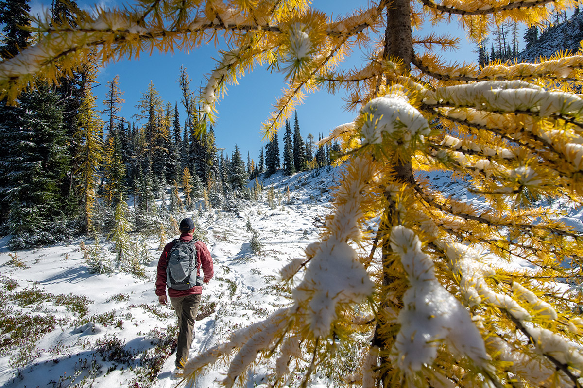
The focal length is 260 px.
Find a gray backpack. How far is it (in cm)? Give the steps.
Position in the image: (183, 266)
Endpoints: (181, 289), (184, 241)
Span in the image = sqrt((184 - 181)^2 + (289 - 241)^2) = 48 px
Real span ≈ 58.3 cm
Depth = focal length * real span / span in the image = 260 * 58.3 / 48 = 315.8 cm
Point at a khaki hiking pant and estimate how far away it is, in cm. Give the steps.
Position in the image: (185, 324)
Endpoints: (181, 367), (187, 295)
Span in the image = sqrt((187 - 181)^2 + (367 - 295)^2) = 72 px
Real span ≈ 90.4 cm
Depth = focal length * real span / span in the image = 260 * 90.4 / 72 = 326.4 cm
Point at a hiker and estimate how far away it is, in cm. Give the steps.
Position in the image: (186, 284)
Endpoints: (181, 368), (186, 218)
Span in the image = sqrt((186 - 181)^2 + (368 - 218)^2) = 150 px
Real span ≈ 187.7 cm
Depth = focal length * real span / span in the image = 260 * 187.7 / 150 = 325.3 cm
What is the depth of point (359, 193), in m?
1.329
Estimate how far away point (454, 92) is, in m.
1.377
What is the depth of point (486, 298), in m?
1.221
